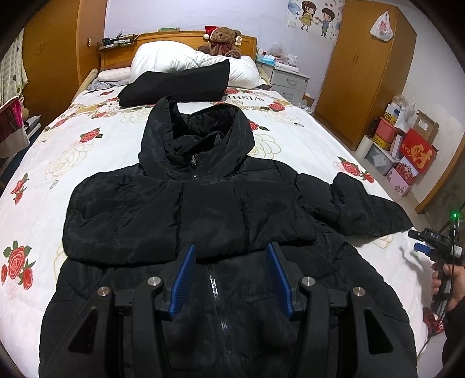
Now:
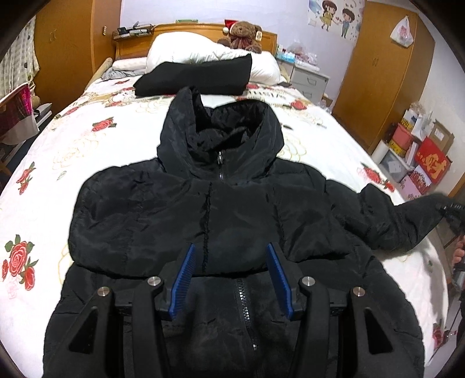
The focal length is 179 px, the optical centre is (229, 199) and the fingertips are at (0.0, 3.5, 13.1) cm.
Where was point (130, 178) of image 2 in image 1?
[114, 182]
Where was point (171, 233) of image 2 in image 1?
[149, 225]
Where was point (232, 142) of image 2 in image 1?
[205, 145]
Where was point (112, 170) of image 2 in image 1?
[99, 175]
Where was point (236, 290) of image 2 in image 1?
[206, 274]
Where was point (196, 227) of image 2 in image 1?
[170, 220]
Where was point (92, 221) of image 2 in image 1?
[83, 220]
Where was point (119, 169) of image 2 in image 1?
[105, 174]
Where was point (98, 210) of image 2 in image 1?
[88, 211]
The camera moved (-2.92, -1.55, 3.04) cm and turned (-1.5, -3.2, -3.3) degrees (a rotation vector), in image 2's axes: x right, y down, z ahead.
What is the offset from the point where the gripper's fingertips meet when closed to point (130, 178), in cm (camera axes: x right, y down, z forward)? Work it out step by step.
Match in image 1: (114, 182)
Lens distortion: too large to triangulate
Depth by eye ≈ 22.8 cm
Right of the camera ≈ -14.3 cm
Down from the camera ≈ -3.0 cm
From the fingertips = (right, down, depth) − fingertips = (-14.3, -3.0, 22.8) − (0.0, 3.5, 13.1) = (-14.3, -6.5, 9.7) cm
Between the fingers? no
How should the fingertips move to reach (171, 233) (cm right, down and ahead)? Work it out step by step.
Match in image 1: (149, 225)
Lens distortion: too large to triangulate
Depth by eye ≈ 19.8 cm
Right of the camera ≈ -6.7 cm
Down from the camera ≈ 3.9 cm
From the fingertips = (right, down, depth) − fingertips = (-6.7, 3.9, 19.8) − (0.0, 3.5, 13.1) = (-6.7, 0.4, 6.7) cm
Between the fingers? no
